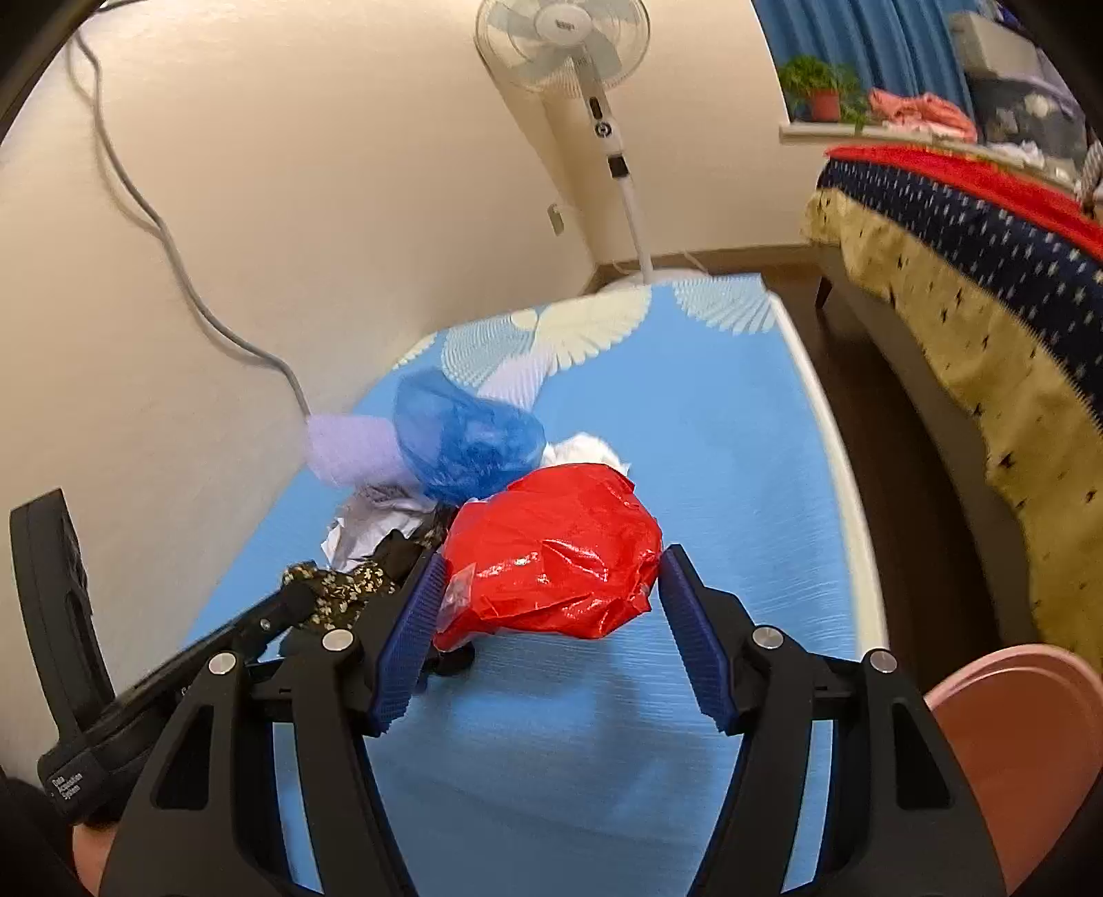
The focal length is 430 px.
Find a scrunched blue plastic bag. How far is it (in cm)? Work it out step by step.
Position in the image: (461, 444)
Edge pixels: (433, 498), (481, 398)
Size in the image = √((481 - 433)² + (498 - 398)²) = 111 px
True size ≈ 6.2 cm
Distance from the camera = focal length × true size / size in the image = 430 × 6.2 / 111 = 24.0 cm
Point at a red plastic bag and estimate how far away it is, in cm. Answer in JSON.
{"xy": [560, 553], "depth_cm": 12.2}
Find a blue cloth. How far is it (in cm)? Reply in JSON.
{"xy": [564, 767], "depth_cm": 13.9}
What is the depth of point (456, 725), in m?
0.166
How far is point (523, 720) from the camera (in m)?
0.160
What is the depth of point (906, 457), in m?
0.568
